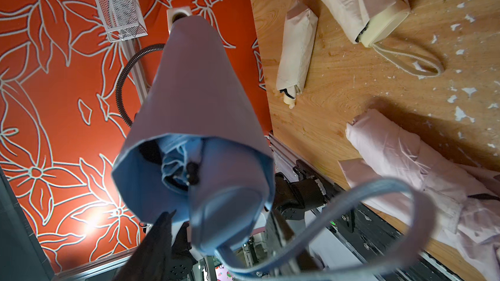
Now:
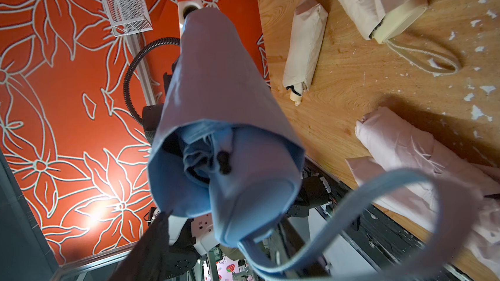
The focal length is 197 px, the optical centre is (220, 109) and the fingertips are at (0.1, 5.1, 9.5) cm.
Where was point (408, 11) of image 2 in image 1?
[391, 16]
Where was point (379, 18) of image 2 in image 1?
[364, 23]
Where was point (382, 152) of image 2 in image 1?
[371, 154]
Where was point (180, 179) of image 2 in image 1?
[160, 187]
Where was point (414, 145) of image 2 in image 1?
[401, 147]
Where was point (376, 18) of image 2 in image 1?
[362, 23]
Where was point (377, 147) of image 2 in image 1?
[366, 148]
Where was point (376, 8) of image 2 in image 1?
[361, 13]
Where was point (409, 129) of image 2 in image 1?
[397, 131]
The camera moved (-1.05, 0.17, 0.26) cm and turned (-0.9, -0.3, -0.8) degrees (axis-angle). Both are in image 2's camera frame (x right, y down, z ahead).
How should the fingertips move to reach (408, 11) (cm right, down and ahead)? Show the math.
Match in image 1: (391, 16)
Lens distortion: small
Corrected for the turn = (391, 16) rotated by (0.9, 0.3, 0.8) degrees = (395, 14)
Shift in x = 395 - 408 = -13 px
Pixels from centre = 395 - 220 = 175 px
Depth = (focal length * move right - pixels from centre * move ahead) / shift = (197 * (-1.05) - 175 * 0.26) / (-13) = (-206.85 - 45.5) / (-13) = -252.35 / (-13) = 19.4 cm
Right of the camera: about 18.6 cm
Down from the camera: about -9.0 cm
From the fingertips = (right, down, depth) - fingertips = (18.6, -9.0, 19.4) - (0.1, 5.1, 9.5) = (18.5, -14.1, 9.9) cm
Would closing now pinch that exact spot? no
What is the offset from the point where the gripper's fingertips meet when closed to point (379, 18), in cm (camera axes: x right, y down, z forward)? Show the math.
Match in image 1: (364, 23)
Lens distortion: small
Corrected for the turn = (364, 23) rotated by (0.9, 0.3, 0.8) degrees = (368, 21)
Shift in x = 368 - 379 = -11 px
Pixels from centre = 368 - 220 = 148 px
Depth = (focal length * move right - pixels from centre * move ahead) / shift = (197 * (-1.05) - 148 * 0.26) / (-11) = (-206.85 - 38.48) / (-11) = -245.33 / (-11) = 22.3 cm
Right of the camera: about 18.0 cm
Down from the camera: about -9.6 cm
From the fingertips = (right, down, depth) - fingertips = (18.0, -9.6, 22.3) - (0.1, 5.1, 9.5) = (17.9, -14.7, 12.8) cm
Would closing now pinch that exact spot? no
